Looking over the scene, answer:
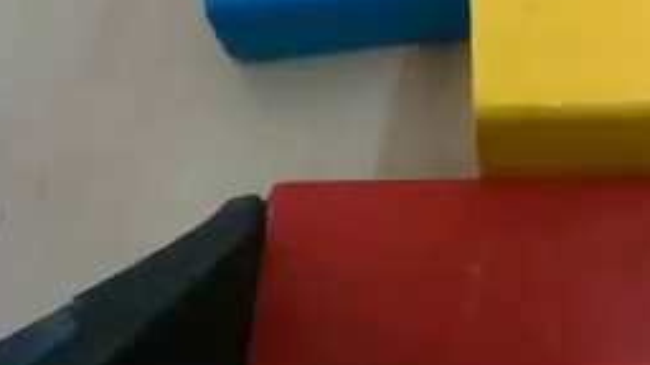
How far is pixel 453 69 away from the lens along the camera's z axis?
4.27 inches

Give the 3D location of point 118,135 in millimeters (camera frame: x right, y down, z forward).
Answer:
(-25, -6, 112)

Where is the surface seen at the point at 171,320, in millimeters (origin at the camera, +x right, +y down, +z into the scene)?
(-13, 12, 80)

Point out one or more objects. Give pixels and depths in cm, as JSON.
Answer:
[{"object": "red block", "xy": [570, 287], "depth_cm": 8.8}]

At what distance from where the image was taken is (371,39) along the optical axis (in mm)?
110

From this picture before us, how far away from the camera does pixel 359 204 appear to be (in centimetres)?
9.7

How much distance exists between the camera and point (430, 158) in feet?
0.341

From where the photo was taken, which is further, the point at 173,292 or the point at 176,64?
the point at 176,64

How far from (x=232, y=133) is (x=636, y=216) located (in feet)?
0.169

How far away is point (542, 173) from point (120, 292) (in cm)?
4.5

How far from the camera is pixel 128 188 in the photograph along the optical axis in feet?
0.357

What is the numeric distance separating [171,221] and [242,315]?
0.018 meters

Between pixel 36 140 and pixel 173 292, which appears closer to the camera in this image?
pixel 173 292

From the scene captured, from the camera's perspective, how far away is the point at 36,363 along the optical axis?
72mm

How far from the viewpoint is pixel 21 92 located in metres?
0.117

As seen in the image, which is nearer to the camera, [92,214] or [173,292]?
[173,292]

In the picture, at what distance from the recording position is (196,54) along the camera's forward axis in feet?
0.378
